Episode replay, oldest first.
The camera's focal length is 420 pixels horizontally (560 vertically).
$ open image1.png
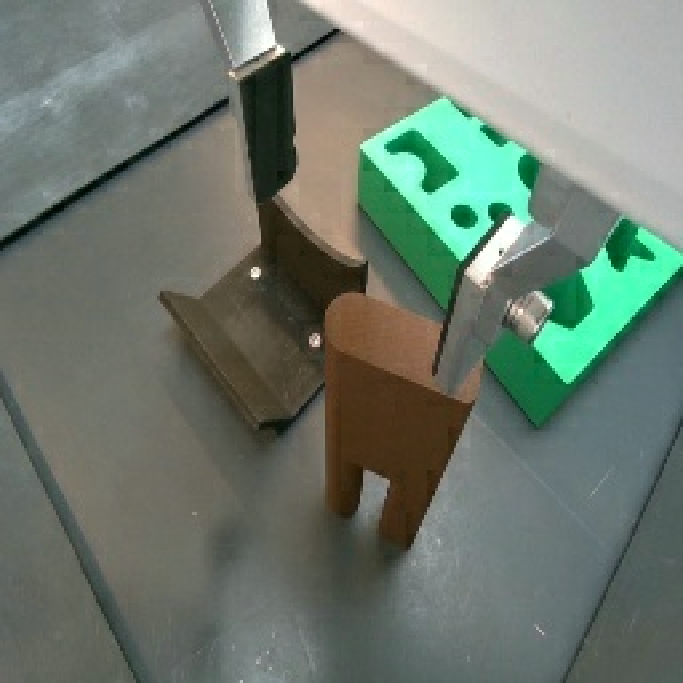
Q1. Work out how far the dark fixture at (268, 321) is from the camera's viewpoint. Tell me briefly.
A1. 34.6 centimetres from the camera.

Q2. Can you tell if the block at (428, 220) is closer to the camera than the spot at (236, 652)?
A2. No

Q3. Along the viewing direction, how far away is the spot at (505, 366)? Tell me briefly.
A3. Roughly 31.7 centimetres from the viewpoint.

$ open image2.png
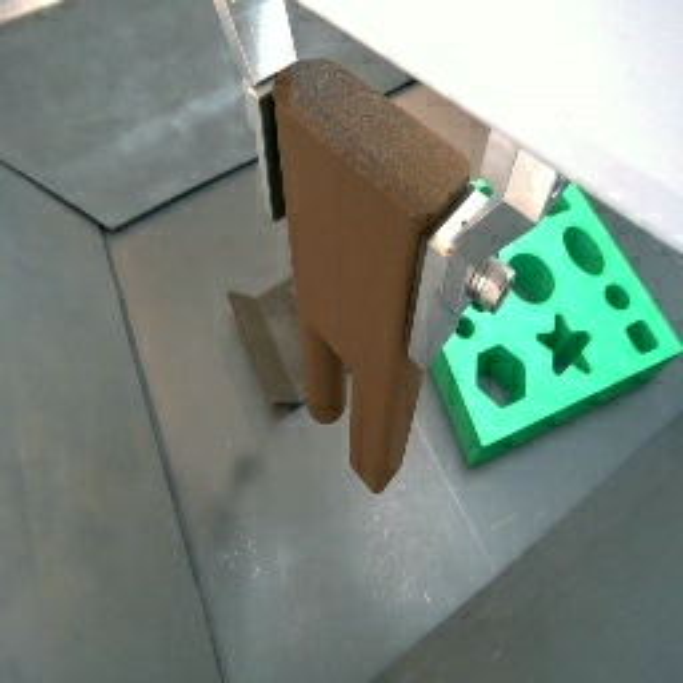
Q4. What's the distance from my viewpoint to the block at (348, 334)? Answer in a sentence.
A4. I'd estimate 16.0 centimetres.

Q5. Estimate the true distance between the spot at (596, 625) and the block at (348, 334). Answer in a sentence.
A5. It's about 29.2 centimetres.

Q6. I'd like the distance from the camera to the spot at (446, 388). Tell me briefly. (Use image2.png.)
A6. Looks like 43.6 centimetres.

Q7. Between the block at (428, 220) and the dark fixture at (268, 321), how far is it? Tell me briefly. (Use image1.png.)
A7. Estimated: 14.5 centimetres.

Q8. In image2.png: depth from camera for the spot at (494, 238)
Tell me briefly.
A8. 9.9 centimetres or so.

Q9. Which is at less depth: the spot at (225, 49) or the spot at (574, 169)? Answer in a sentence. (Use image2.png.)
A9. The spot at (574, 169) is closest.

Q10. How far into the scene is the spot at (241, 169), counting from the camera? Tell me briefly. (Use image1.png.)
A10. Maybe 43.9 centimetres.

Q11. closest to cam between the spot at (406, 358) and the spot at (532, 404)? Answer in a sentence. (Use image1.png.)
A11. It's the spot at (406, 358).

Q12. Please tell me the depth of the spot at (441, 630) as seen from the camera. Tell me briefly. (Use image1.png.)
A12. About 25.5 centimetres.

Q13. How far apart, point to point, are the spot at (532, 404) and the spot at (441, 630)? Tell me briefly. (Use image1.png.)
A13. 13.8 centimetres or so.

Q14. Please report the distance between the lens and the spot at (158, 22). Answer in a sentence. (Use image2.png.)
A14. I'd estimate 53.9 centimetres.

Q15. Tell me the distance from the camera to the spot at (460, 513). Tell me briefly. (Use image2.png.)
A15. Approximately 41.1 centimetres.

